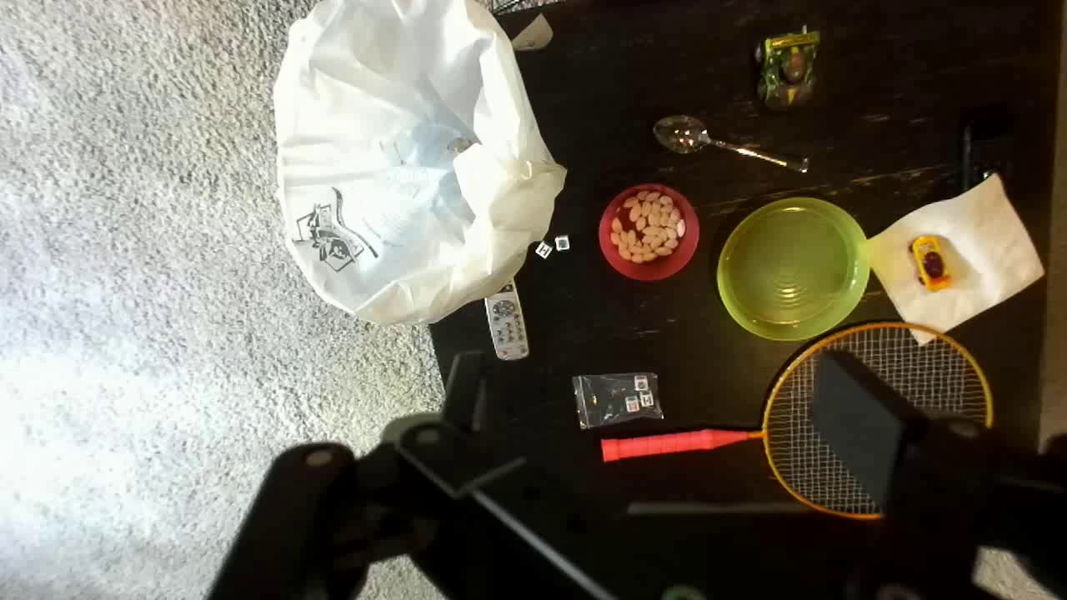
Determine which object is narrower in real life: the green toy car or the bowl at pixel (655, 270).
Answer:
The green toy car.
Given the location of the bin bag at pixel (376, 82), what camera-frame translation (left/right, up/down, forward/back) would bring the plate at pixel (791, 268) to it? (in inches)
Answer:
Left 18.2 inches / up 5.6 inches / back 10.6 inches.
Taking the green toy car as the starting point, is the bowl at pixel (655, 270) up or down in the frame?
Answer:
Down.
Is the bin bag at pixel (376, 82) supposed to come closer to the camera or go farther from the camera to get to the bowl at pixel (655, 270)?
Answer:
Farther.
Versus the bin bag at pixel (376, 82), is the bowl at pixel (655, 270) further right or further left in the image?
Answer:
Right.
